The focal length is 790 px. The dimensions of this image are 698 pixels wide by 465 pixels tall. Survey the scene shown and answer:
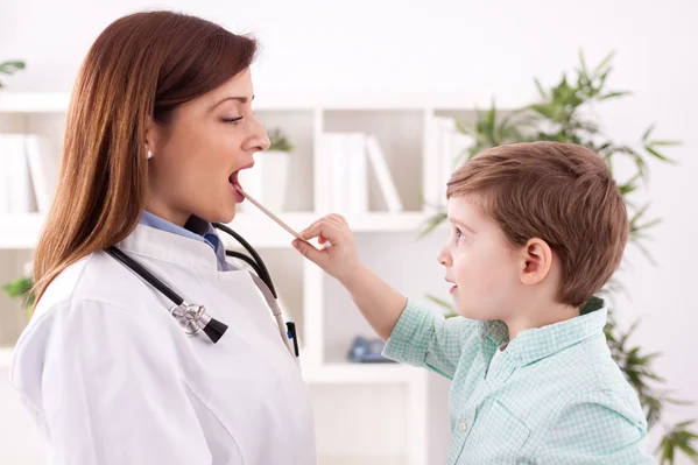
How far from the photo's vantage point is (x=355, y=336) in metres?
3.01

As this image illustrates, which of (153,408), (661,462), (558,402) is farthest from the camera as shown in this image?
(661,462)

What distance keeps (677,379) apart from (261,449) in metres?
2.33

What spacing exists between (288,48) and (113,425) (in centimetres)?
222

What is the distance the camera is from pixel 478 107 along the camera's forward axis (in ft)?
8.25

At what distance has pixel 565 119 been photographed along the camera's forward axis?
2.36 meters

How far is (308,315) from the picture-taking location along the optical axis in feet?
8.79

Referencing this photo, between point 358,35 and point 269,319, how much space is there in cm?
190

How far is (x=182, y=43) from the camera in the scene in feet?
3.54

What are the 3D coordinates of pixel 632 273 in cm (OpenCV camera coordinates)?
(106, 15, 295)

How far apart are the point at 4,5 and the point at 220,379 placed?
2477 mm

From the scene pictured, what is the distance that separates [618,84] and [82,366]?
97.5 inches

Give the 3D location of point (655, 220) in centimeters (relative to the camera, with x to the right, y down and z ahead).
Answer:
(105, -4, 269)

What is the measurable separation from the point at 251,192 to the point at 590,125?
112cm

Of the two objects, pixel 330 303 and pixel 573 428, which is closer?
pixel 573 428

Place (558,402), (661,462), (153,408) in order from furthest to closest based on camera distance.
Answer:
(661,462) → (558,402) → (153,408)

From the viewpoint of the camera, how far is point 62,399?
0.91 meters

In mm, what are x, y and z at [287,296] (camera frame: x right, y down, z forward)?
(-230, 239, 2930)

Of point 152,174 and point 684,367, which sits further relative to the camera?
point 684,367

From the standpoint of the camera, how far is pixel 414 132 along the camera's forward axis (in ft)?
9.57

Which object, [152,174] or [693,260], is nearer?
[152,174]

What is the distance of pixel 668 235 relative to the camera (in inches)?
115

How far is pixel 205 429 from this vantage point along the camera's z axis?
1040mm
